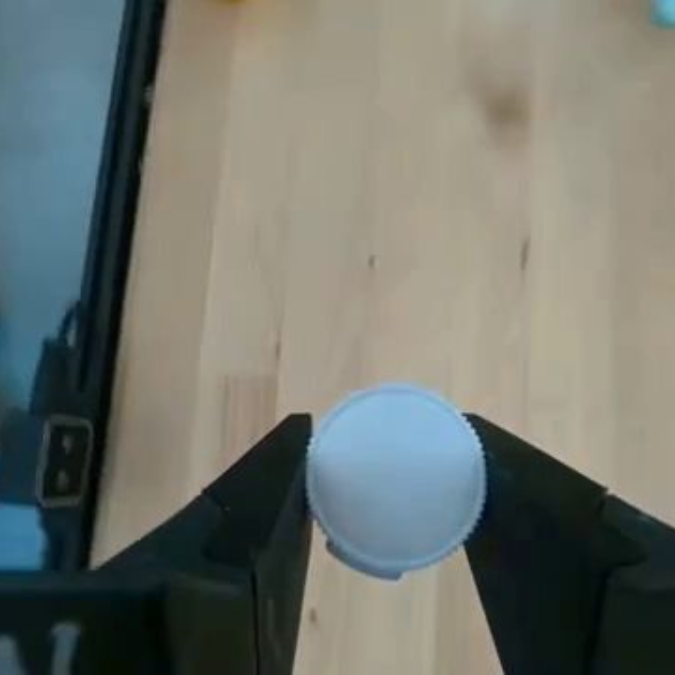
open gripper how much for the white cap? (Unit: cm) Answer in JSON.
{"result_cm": 2.6}
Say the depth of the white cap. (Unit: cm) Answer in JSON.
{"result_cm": 8.8}
